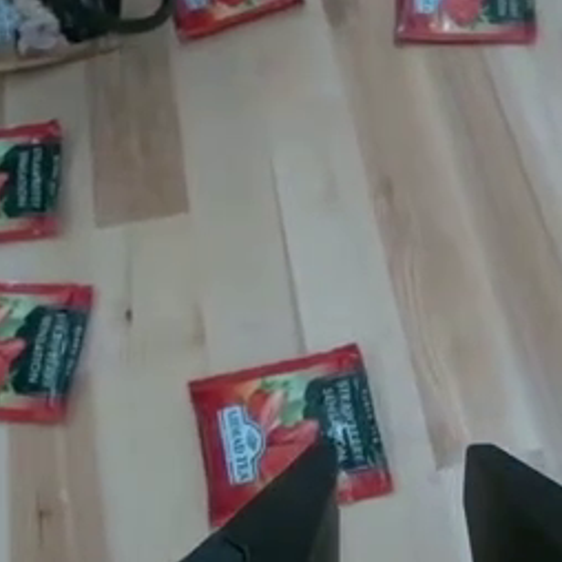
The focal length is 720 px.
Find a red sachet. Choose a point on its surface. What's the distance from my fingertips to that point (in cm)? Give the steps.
Where the fingertips would meet: pixel (404, 468), depth ≈ 10.9 cm
Red sachet: pixel (286, 434), depth ≈ 29.9 cm
Ahead = object depth - fingertip depth = 29.9 - 10.9 = 19.0 cm
Right of the fingertips ≈ -3.1 cm
Down from the fingertips ≈ 1.8 cm
Straight-line distance = sqrt(ahead^2 + right^2 + down^2) = sqrt(19.0^2 + (-3.1)^2 + 1.8^2) = 19.3 cm
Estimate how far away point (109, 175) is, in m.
0.36
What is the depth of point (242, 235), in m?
0.34
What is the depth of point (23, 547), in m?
0.29
